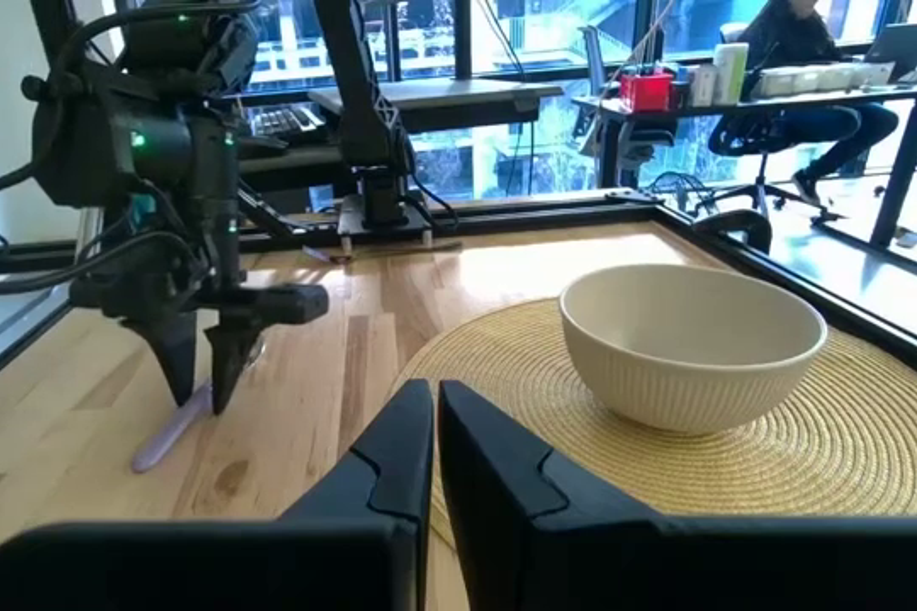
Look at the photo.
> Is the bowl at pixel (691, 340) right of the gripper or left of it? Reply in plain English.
The side of the gripper that the bowl at pixel (691, 340) is on is the right.
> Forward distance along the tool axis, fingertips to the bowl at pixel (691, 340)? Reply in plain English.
The forward distance from the fingertips along the tool axis to the bowl at pixel (691, 340) is 10.5 inches.
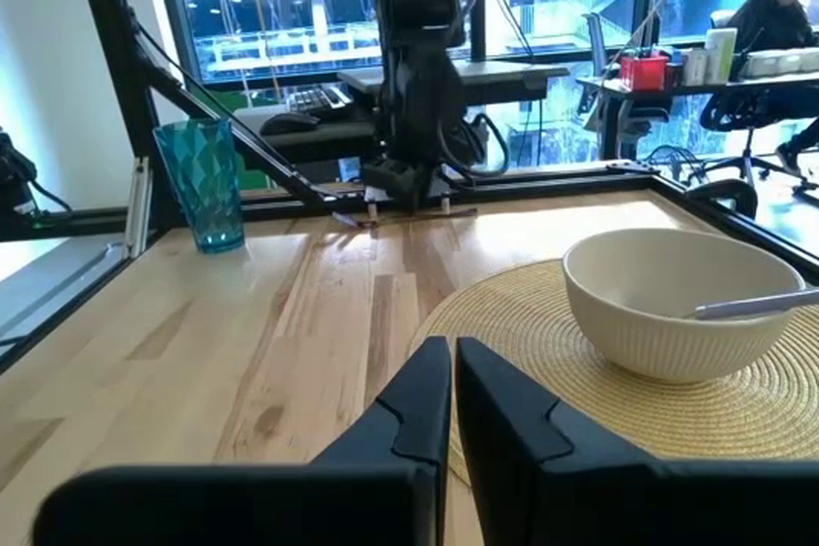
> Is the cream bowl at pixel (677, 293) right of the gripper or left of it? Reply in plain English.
The side of the gripper that the cream bowl at pixel (677, 293) is on is the right.
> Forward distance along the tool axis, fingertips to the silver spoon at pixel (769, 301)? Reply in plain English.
The forward distance from the fingertips along the tool axis to the silver spoon at pixel (769, 301) is 6.8 inches.
